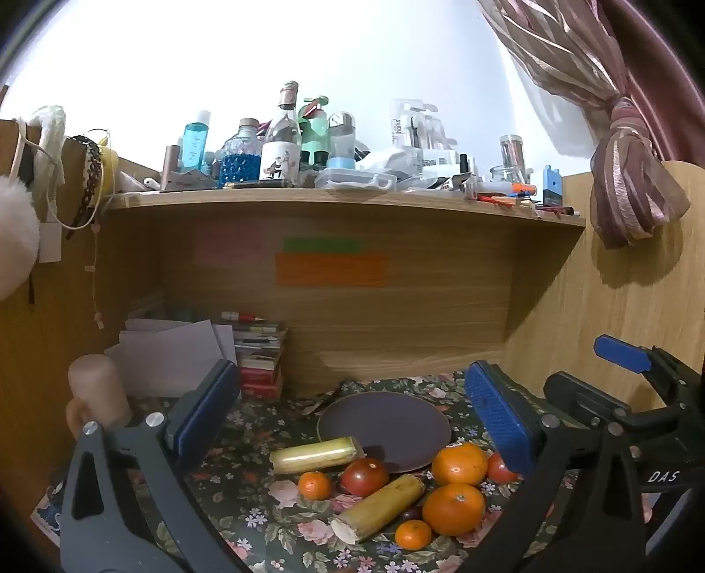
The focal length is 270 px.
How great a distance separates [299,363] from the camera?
531 millimetres

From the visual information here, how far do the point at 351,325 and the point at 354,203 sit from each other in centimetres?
29.4

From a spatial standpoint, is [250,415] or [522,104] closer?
[250,415]

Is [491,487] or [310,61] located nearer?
[491,487]

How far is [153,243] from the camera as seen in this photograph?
435 mm

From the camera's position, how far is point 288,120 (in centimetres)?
30.5

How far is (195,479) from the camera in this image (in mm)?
212

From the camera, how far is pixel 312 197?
27.9 centimetres

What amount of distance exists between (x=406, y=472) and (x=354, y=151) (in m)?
0.470

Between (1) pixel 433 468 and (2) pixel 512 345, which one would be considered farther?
(2) pixel 512 345

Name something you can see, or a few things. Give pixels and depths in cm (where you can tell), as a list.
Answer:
- dark brown plate (388, 423): 38.3 cm
- beige cylinder (95, 392)
- wooden shelf (344, 201): 28.4 cm

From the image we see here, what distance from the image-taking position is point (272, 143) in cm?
29.3

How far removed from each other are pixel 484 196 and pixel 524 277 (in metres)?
0.272

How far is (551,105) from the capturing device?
1.246ft

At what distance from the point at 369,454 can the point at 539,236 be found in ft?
1.667

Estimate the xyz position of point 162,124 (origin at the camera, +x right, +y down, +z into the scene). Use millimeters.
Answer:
(-436, -367, 423)

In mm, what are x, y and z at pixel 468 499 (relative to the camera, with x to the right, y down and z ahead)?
(112, 207, 182)

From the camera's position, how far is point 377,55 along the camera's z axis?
0.457 meters
